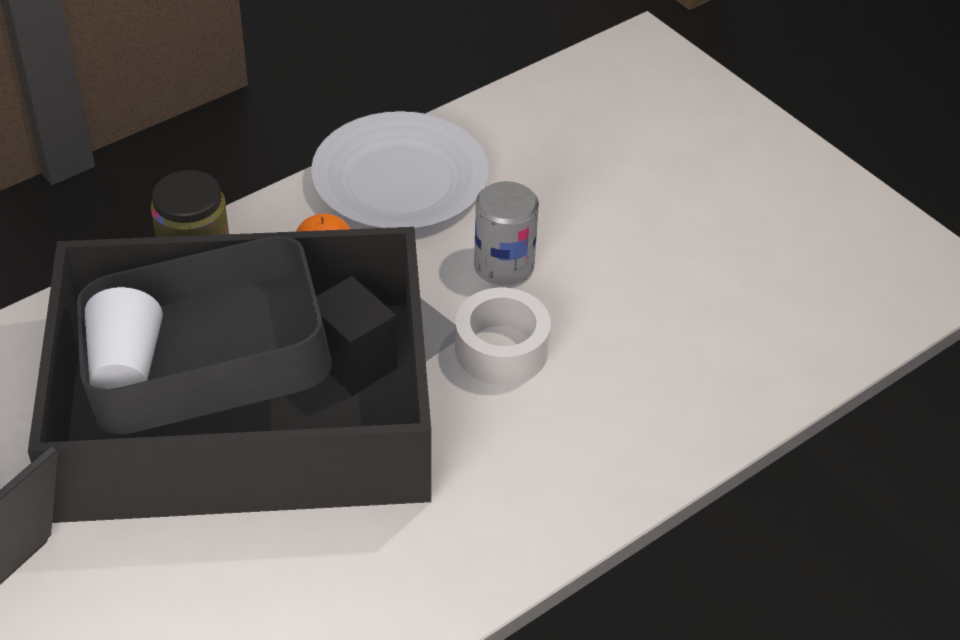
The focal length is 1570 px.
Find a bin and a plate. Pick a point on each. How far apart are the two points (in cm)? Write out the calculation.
Bin: pixel (215, 328), depth ≈ 171.6 cm
Plate: pixel (399, 169), depth ≈ 202.9 cm
Gap across the image ≈ 27.5 cm
Depth gap = 202.9 - 171.6 = 31.3 cm
Total distance = sqrt(gap across the image^2 + depth gap^2) = sqrt(27.5^2 + 31.3^2) = 41.7 cm
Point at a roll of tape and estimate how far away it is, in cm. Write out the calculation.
Pixel: (502, 358)
Edge pixels: (455, 336), (549, 336)
Span in pixels = 549 - 455 = 94 px
Real span ≈ 10.6 cm
Distance from the camera = focal length * real span / span in pixels = 1570 * 10.6 / 94 = 177.0 cm
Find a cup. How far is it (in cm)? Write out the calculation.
Pixel: (121, 336)
Edge pixels: (124, 288), (124, 385)
Span in pixels = 385 - 288 = 97 px
Real span ≈ 10.6 cm
Distance from the camera = focal length * real span / span in pixels = 1570 * 10.6 / 97 = 171.6 cm
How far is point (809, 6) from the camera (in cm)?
371.5
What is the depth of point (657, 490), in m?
1.689
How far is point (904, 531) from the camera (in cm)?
267.5
